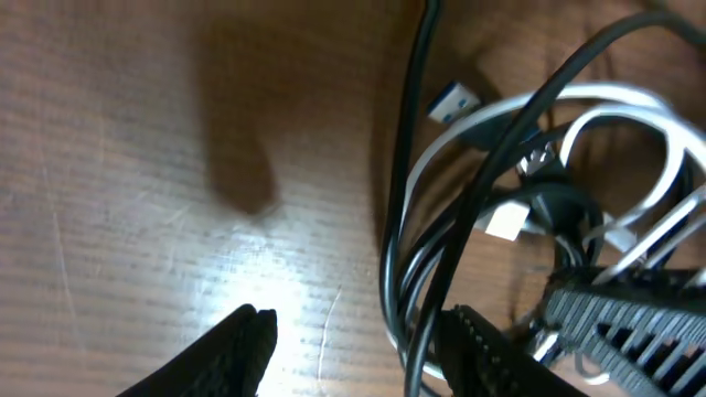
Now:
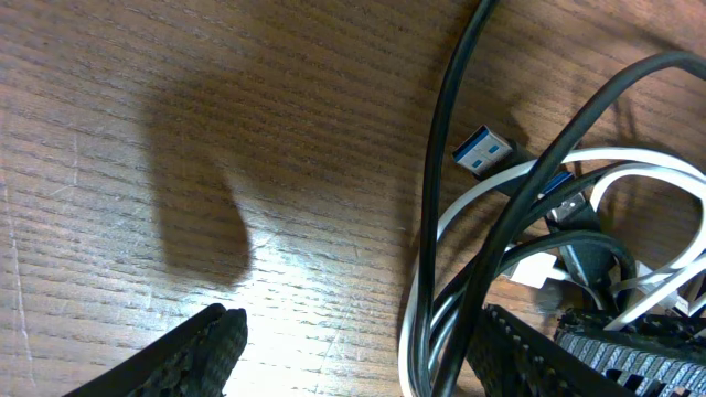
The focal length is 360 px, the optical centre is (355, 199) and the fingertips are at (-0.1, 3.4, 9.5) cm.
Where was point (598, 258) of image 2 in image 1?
[567, 210]
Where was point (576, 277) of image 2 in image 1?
[547, 228]
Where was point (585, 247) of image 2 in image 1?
[554, 198]
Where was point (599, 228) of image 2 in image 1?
[568, 179]
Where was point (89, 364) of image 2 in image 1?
[124, 320]
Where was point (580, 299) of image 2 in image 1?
[553, 251]
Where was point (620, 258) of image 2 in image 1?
[588, 210]
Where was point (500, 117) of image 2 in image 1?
[467, 67]
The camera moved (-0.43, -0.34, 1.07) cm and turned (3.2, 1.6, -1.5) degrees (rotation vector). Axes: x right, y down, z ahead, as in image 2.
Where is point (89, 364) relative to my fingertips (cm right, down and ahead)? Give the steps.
In image 1: (124, 320)
Lens distortion: small
With the camera's turn undone = (124, 320) rotated by (-3.2, -1.6, 1.5) degrees = (101, 339)
Parallax in y = 339 - 364 = -25 px
Pixels from centre = 339 - 199 = 140 px
Depth = (focal length * move down - pixels from centre * move ahead) / parallax = (360 * (-0.34) - 140 * 1.07) / (-25) = (-122.4 - 149.8) / (-25) = -272.2 / (-25) = 10.9 cm
Right of the camera ≈ -8.2 cm
Down from the camera ≈ 5.1 cm
Offset = (right, down, depth) - fingertips = (-8.2, 5.1, 10.9) - (-0.1, 3.4, 9.5) = (-8.1, 1.7, 1.4) cm
Is that point where the fingertips would close? no
